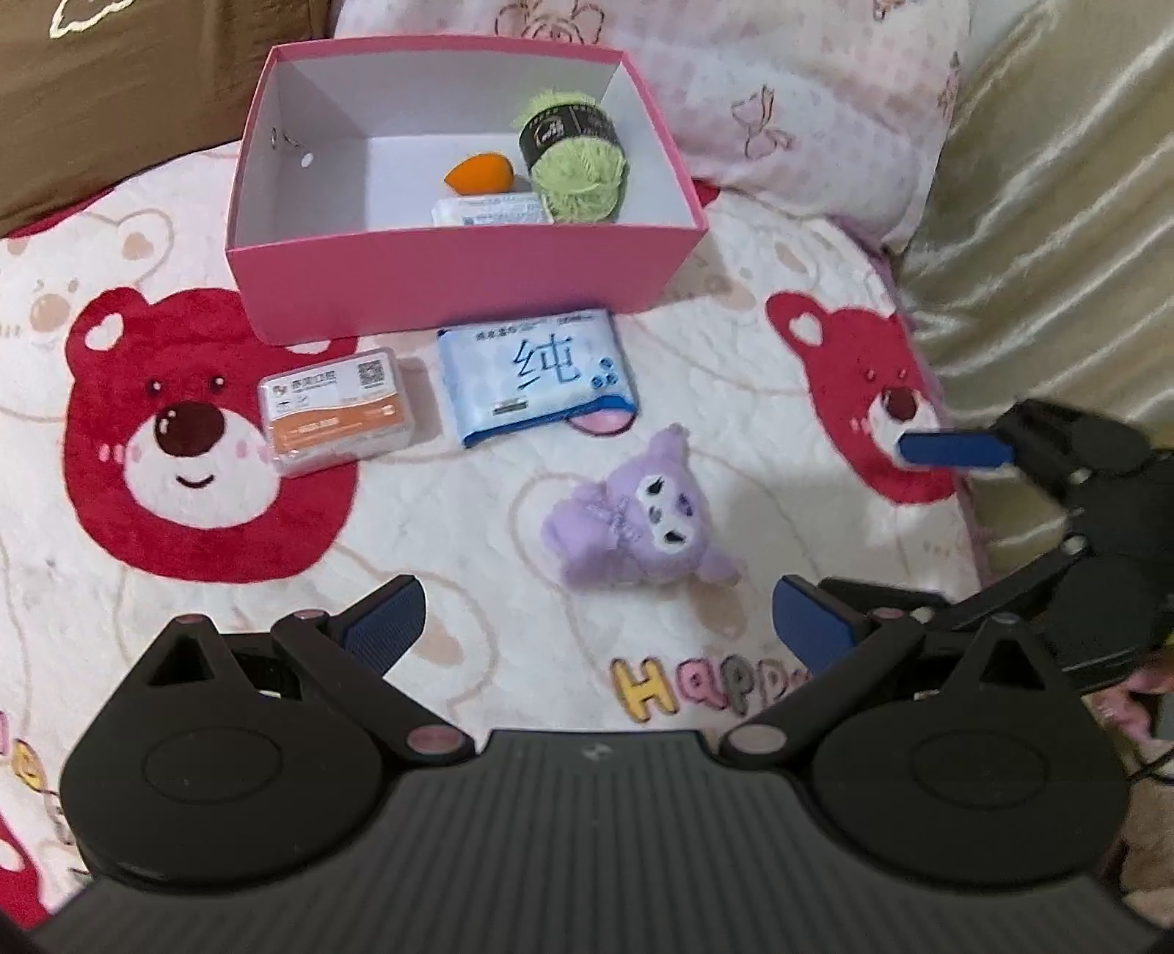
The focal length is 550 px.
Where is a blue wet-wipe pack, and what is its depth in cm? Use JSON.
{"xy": [527, 372], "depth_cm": 34.5}
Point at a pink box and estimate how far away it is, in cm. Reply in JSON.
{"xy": [356, 130], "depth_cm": 36.8}
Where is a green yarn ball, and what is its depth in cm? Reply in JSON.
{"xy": [577, 177], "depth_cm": 36.3}
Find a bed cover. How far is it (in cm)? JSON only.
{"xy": [792, 432], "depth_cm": 40.8}
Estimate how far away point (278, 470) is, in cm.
28.0
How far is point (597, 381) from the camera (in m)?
0.346
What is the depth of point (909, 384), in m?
0.467
